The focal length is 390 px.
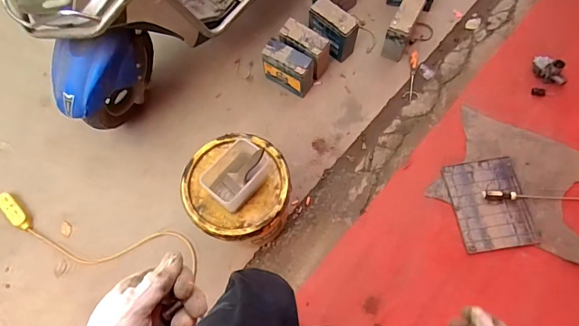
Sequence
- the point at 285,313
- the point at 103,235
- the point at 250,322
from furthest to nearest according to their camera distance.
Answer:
the point at 103,235 → the point at 285,313 → the point at 250,322

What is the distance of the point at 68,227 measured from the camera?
137.5 cm

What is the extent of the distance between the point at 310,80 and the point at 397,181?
1.635 feet

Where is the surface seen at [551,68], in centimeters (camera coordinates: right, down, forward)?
(97.0, -35.0, 144.4)

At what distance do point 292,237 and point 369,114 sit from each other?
1.818ft

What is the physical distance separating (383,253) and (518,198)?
1.623 ft

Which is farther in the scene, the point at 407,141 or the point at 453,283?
the point at 407,141

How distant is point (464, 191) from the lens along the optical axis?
1.323 m

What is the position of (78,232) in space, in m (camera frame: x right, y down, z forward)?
(-0.743, 0.244, 1.375)

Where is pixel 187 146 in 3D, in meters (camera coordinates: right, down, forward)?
(-0.388, -0.063, 1.485)

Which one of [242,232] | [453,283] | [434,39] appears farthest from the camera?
[434,39]

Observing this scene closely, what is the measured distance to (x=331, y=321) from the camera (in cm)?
120.4

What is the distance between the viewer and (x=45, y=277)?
1.349 m

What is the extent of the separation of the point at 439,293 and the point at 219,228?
2.361 feet

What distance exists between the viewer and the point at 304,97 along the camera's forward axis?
1.509 metres

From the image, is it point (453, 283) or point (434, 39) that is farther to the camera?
point (434, 39)

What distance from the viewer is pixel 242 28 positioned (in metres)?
1.530

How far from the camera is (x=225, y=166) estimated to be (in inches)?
40.63

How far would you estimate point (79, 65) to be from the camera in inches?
42.76

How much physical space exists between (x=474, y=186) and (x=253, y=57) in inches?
37.69

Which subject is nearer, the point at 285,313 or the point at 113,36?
the point at 285,313

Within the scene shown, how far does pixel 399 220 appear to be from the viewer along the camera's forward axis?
1312mm

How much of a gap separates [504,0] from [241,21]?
113.3 cm
